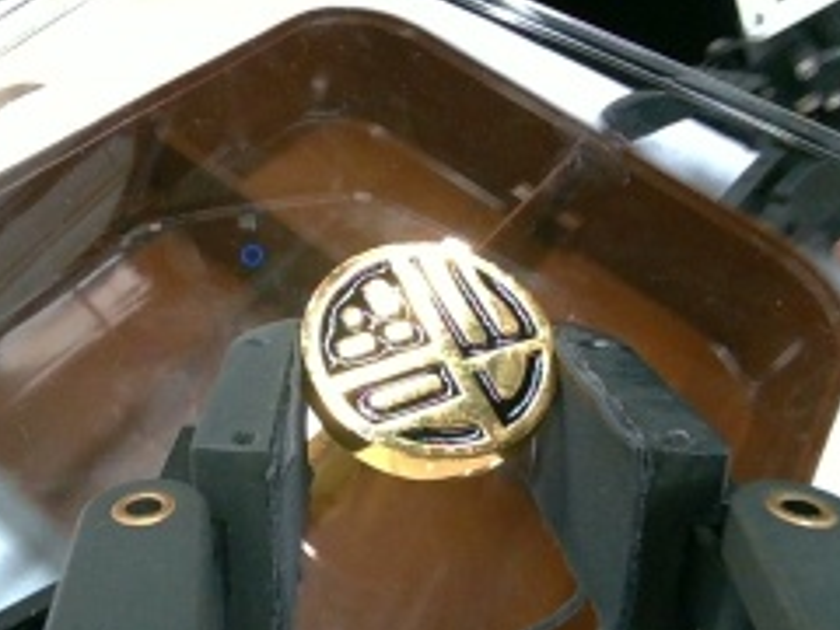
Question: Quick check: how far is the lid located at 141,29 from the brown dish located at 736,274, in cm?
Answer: approx. 31.6 centimetres

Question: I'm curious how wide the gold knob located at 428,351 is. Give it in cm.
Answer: approx. 3.2 centimetres

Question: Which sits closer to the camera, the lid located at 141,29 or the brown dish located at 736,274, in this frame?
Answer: the brown dish

